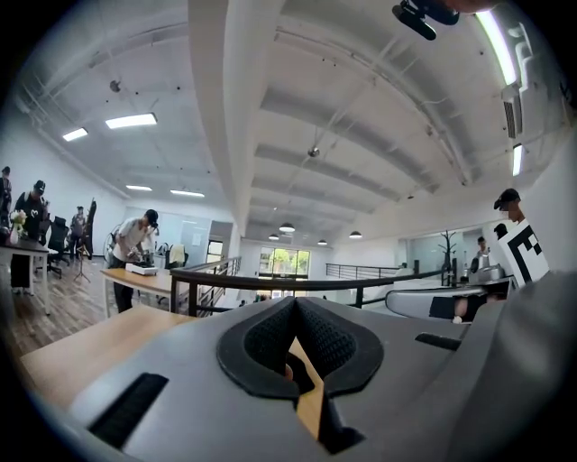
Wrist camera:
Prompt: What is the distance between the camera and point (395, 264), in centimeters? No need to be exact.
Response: 469 cm.

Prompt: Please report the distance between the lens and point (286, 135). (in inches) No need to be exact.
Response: 105 in.

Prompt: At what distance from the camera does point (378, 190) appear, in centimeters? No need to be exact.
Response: 404 cm.

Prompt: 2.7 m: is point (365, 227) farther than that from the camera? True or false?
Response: True.

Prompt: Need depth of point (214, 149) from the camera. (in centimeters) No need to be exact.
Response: 114 cm.

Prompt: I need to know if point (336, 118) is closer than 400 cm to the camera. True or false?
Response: True.

